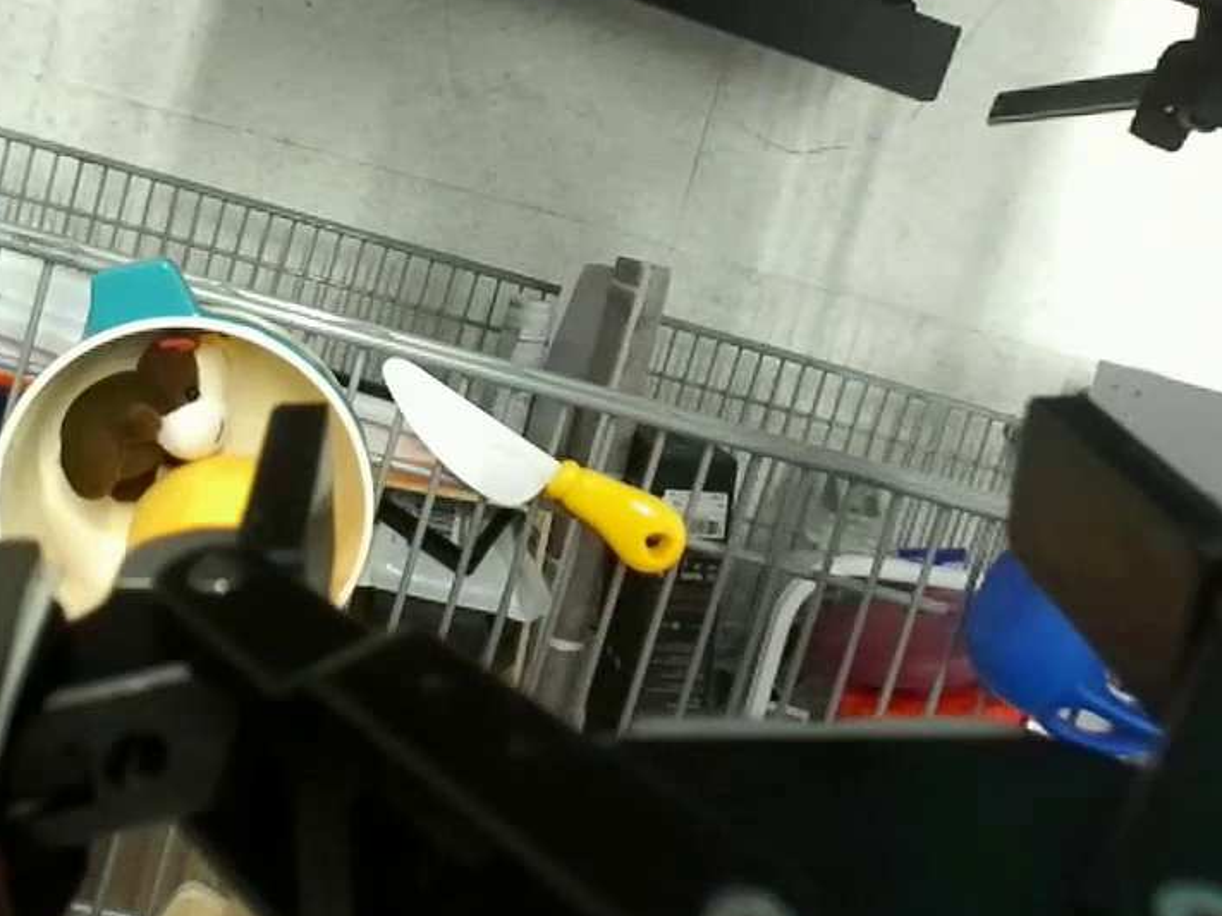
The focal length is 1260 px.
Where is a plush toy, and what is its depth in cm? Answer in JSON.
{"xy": [146, 416], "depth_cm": 41.5}
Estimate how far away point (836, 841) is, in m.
0.086
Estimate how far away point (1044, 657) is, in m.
0.466
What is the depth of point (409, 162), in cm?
117.7
